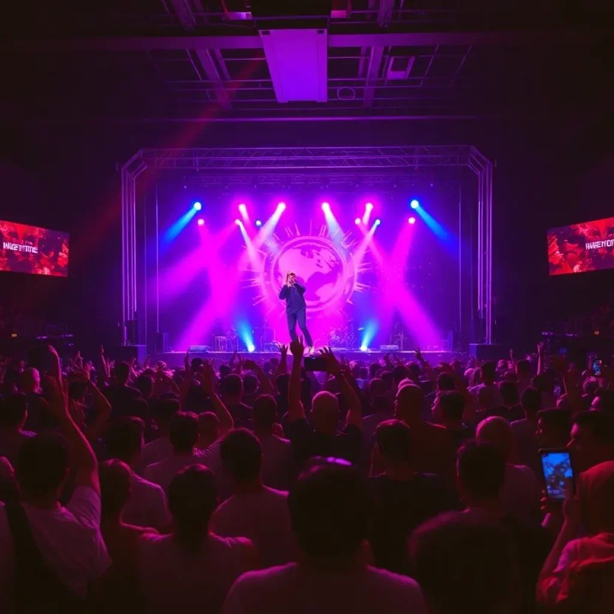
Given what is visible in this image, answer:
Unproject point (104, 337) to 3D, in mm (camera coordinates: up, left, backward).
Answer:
(-636, 4264, -13984)

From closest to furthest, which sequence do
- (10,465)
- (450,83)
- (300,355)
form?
(10,465) → (300,355) → (450,83)

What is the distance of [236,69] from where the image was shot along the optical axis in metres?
10.6

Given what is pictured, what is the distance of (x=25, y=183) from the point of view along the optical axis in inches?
528

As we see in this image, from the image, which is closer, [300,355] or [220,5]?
[300,355]

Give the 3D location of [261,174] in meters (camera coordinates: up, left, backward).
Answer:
(3.24, 1.12, -16.30)

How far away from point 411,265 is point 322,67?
360 inches

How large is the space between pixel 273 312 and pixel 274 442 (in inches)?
564

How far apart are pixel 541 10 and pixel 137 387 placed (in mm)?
6602

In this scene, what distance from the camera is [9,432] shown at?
3438 mm

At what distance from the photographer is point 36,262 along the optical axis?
13.2m

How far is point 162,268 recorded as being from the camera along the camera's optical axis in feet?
57.3

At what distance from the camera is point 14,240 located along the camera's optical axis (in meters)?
12.5

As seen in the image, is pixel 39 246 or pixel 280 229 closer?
pixel 39 246

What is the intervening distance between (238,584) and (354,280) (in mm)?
16306

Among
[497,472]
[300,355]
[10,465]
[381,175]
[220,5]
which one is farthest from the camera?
[381,175]

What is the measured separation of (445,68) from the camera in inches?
415

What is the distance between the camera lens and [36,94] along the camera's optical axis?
1097 cm

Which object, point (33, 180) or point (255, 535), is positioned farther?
point (33, 180)

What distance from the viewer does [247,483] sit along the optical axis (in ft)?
7.31

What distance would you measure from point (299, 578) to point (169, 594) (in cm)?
65

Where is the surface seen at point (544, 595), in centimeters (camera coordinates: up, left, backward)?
(-69, -56, -158)

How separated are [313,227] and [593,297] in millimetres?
7199
